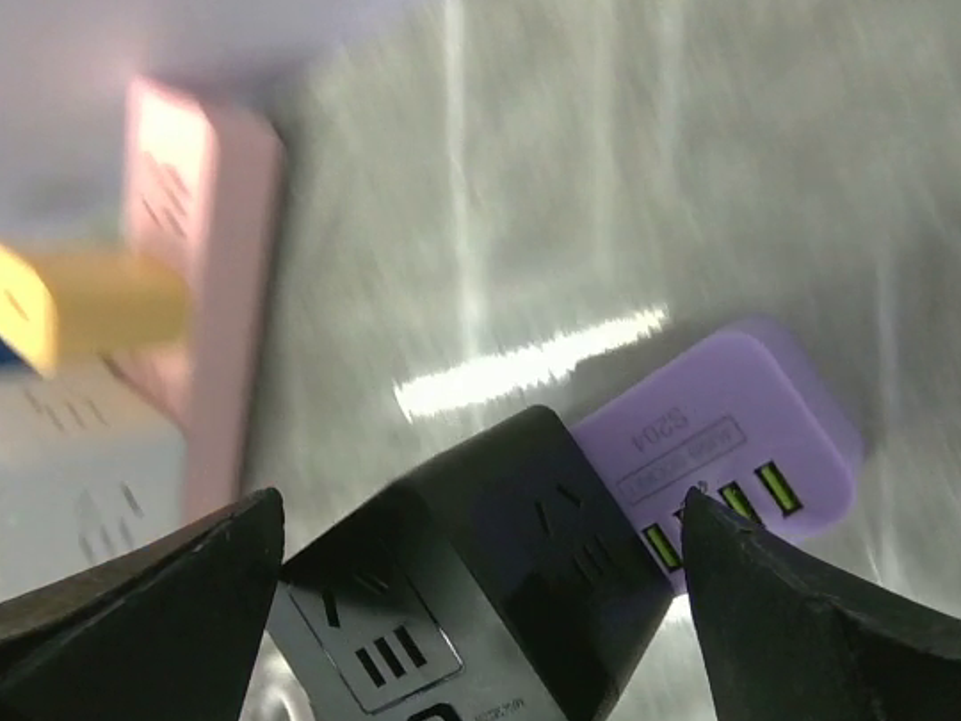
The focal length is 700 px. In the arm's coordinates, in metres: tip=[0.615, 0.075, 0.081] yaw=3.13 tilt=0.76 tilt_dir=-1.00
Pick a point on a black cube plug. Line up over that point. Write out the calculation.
Black cube plug: pixel (465, 627)
Where the gripper would land: (479, 506)
Gap right in the image ≈ 0.012 m
Gap up in the image ≈ -0.011 m
Image right, in the arm's axes = (cos(yaw), sin(yaw)) = (cos(3.13), sin(3.13)) = (-1.000, 0.012)
Image up, in the arm's axes = (-sin(yaw), cos(yaw)) = (-0.012, -1.000)
Move = gap right * image right + gap up * image up = 0.012 * (-1.000, 0.012) + (-0.011) * (-0.012, -1.000) = (-0.012, 0.011) m
New position = tip + move = (0.615, 0.075) + (-0.012, 0.011) = (0.603, 0.086) m
Length of the move = sqrt((-0.012)^2 + 0.011^2) = 0.016 m
Lined up before moving (within 0.02 m)? 0.016 < 0.02, so yes
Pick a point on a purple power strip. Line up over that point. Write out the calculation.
Purple power strip: pixel (737, 422)
Where the gripper would land: (479, 506)
Gap right in the image ≈ 0.046 m
Gap up in the image ≈ 0.017 m
Image right, in the arm's axes = (cos(yaw), sin(yaw)) = (cos(3.13), sin(3.13)) = (-1.000, 0.012)
Image up, in the arm's axes = (-sin(yaw), cos(yaw)) = (-0.012, -1.000)
Move = gap right * image right + gap up * image up = 0.046 * (-1.000, 0.012) + 0.017 * (-0.012, -1.000) = (-0.046, -0.016) m
New position = tip + move = (0.615, 0.075) + (-0.046, -0.016) = (0.569, 0.059) m
Length of the move = sqrt((-0.046)^2 + (-0.016)^2) = 0.049 m
Lined up before moving (within 0.02 m)? 0.049 >= 0.02, so no
